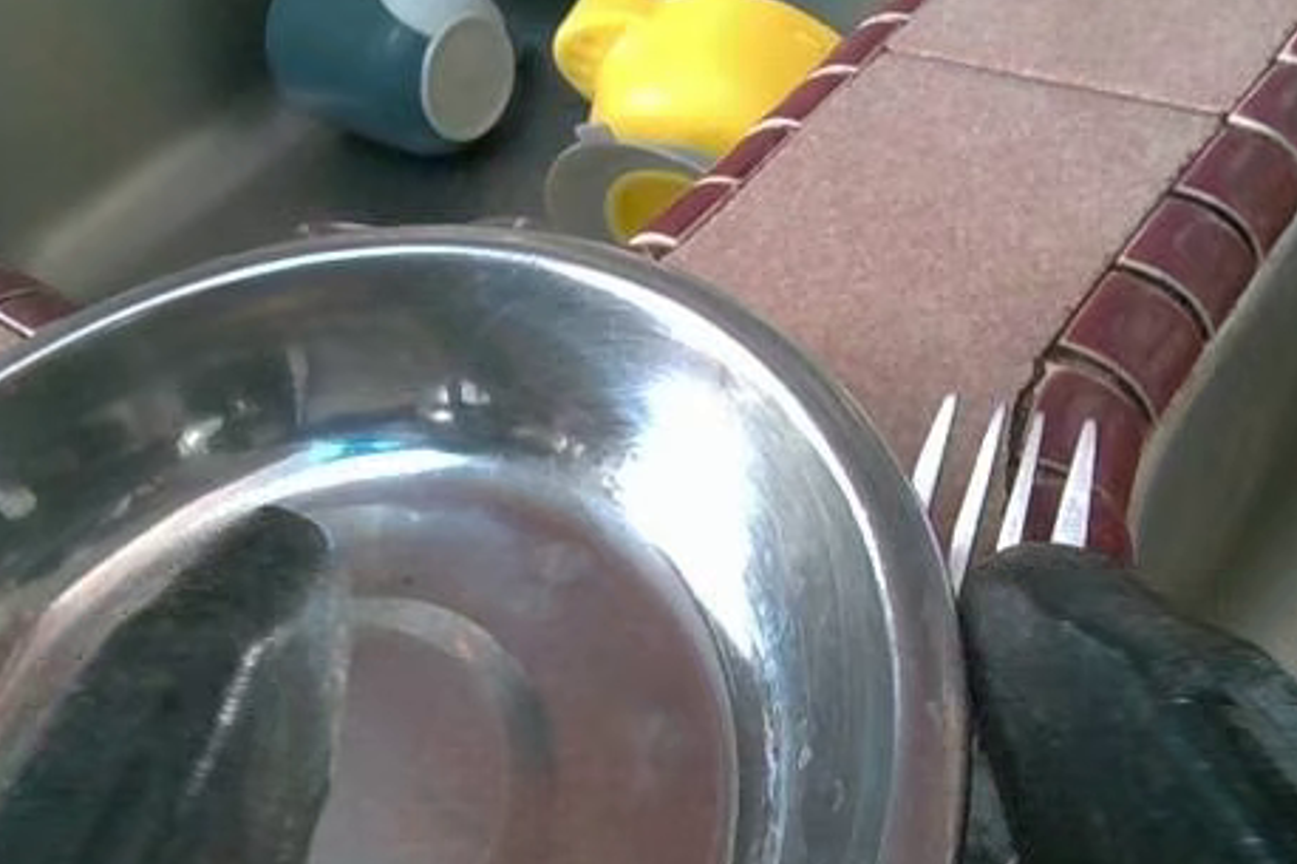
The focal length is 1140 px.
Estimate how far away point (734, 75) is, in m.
0.345
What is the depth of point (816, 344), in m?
0.169
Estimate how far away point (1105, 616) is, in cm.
8.1
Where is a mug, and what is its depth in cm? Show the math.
Pixel: (395, 49)
Endpoints: (271, 10), (510, 89)
Size in pixels = sqrt((510 - 271)**2 + (89 - 10)**2) = 252 px
Physical size ~ 11.3 cm
Distance from the camera = focal length * physical size / size in pixels = 1140 * 11.3 / 252 = 51.1 cm
